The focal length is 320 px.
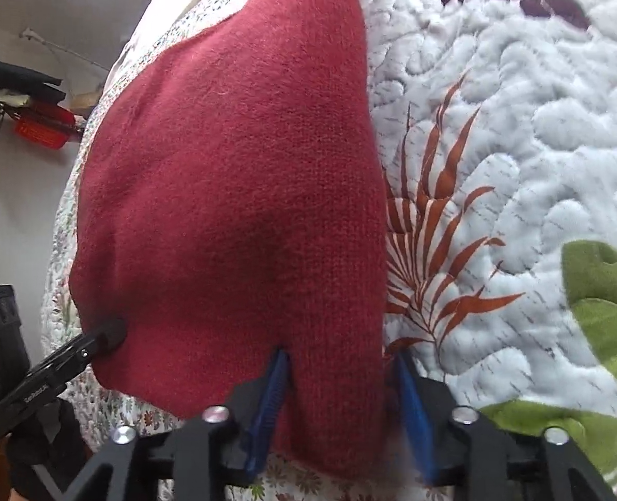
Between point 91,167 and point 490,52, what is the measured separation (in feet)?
0.91

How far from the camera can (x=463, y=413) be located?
67 mm

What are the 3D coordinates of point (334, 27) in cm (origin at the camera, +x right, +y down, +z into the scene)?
(0.8, -9.5, 11.0)

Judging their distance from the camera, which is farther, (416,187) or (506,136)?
(416,187)

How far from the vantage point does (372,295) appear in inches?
3.95

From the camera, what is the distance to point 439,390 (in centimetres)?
8.0

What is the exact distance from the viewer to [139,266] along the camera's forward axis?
16.1 cm

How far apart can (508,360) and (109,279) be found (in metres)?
0.22

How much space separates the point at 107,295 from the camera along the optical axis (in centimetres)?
18.6

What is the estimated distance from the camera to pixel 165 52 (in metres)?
0.20

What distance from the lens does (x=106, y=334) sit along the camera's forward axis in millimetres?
187

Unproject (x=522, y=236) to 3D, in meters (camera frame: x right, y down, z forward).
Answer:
(0.066, -0.006, 0.083)

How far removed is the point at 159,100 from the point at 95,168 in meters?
0.08

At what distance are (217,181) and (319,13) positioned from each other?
8.7 cm

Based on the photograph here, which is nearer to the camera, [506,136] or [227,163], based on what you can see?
[506,136]

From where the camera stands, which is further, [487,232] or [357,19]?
[357,19]

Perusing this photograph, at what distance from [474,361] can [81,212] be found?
0.27 m

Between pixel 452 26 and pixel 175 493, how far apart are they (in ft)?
0.63

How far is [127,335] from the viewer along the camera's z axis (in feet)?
0.62

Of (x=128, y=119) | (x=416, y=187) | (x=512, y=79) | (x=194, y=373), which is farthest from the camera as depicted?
(x=128, y=119)

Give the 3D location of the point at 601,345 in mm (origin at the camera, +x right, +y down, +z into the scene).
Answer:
(83, 25, 59)

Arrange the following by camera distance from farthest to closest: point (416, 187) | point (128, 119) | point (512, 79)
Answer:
point (128, 119) → point (416, 187) → point (512, 79)

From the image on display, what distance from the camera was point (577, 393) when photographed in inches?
2.34
